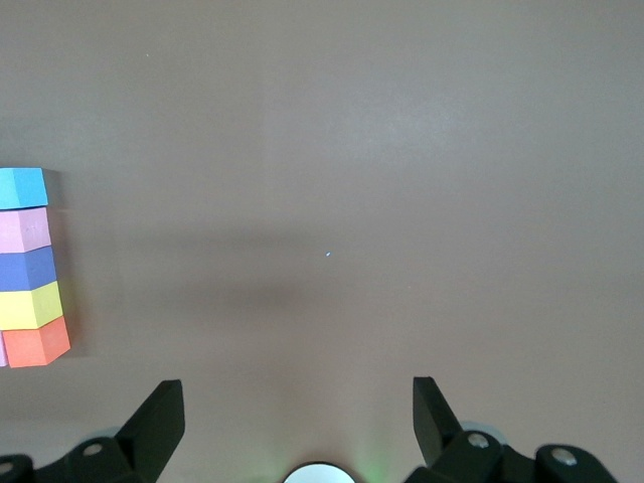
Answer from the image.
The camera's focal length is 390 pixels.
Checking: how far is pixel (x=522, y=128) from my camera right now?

23.3 inches

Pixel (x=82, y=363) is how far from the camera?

27.0 inches

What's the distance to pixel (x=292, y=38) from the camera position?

22.7 inches

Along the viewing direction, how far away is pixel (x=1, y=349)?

24.3 inches

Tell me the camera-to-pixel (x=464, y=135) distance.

23.5 inches

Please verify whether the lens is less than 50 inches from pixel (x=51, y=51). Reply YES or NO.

YES

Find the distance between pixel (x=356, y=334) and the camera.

26.1 inches

